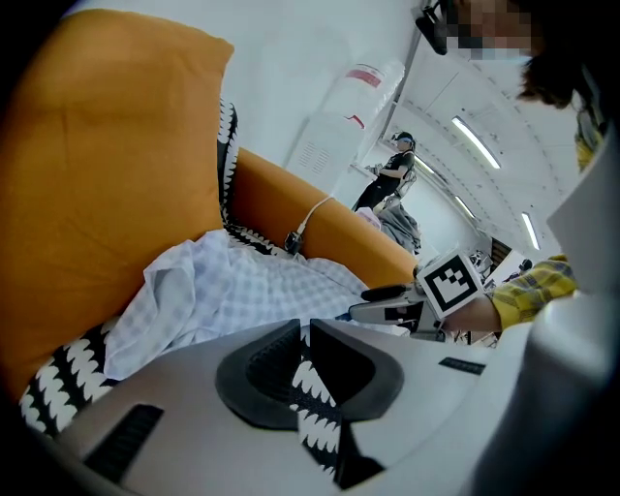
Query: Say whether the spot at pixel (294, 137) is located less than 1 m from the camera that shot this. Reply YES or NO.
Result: YES
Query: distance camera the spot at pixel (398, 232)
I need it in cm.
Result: Maybe 67.6 cm.
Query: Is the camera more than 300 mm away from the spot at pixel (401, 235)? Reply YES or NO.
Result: YES
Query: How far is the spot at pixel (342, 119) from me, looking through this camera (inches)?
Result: Roughly 20.6 in from the viewpoint.
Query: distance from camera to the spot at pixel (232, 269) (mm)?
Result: Depth: 183 mm.
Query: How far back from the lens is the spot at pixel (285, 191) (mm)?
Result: It's roughly 308 mm from the lens.
